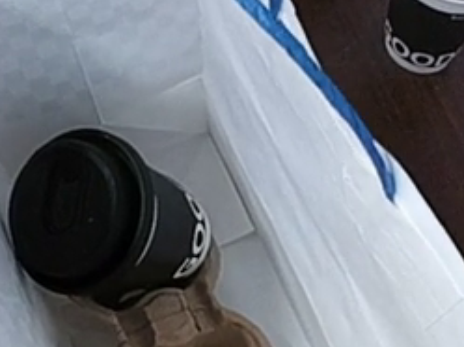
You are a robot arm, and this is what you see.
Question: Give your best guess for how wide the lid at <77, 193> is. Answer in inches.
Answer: about 3.1 inches

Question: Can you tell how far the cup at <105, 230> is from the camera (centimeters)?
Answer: about 30.9 centimeters

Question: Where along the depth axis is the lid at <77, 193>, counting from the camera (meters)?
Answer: about 0.322 meters

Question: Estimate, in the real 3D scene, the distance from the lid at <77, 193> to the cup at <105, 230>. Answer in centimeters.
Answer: about 2.7 centimeters

